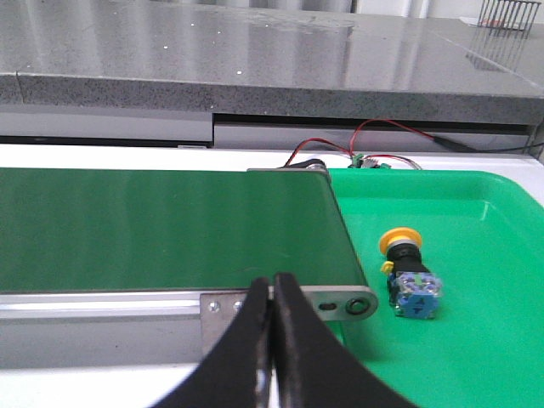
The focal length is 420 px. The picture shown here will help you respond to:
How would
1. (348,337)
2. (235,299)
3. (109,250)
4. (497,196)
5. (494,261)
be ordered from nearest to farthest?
1. (235,299)
2. (109,250)
3. (348,337)
4. (494,261)
5. (497,196)

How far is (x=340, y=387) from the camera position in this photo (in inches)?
2.53

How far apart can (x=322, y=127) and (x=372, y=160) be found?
8.3cm

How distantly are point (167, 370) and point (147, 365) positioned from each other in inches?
0.56

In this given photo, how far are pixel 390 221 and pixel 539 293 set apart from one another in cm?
14.4

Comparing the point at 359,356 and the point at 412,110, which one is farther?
the point at 412,110

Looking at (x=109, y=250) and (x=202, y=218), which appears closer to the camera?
(x=109, y=250)

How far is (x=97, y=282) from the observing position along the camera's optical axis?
26.0cm

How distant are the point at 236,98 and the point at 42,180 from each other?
251 millimetres

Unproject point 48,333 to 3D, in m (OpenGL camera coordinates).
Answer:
(-0.138, -0.087, -0.265)

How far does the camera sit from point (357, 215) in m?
0.45

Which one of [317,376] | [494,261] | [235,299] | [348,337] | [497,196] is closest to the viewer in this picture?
[317,376]

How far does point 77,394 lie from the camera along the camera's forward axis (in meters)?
0.27

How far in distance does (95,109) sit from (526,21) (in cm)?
101.1

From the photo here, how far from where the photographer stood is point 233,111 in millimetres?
531

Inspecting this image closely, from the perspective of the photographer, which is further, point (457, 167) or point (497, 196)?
point (457, 167)

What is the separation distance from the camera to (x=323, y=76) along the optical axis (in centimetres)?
56.5

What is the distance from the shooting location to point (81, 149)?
542 mm

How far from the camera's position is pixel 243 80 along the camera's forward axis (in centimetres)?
53.2

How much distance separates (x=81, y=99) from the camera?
0.51 meters

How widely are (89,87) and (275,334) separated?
0.49 meters

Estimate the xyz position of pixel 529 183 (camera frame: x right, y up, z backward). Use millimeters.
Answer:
(332, 14, -537)

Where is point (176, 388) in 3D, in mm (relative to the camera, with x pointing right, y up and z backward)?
(-14, -30, -66)
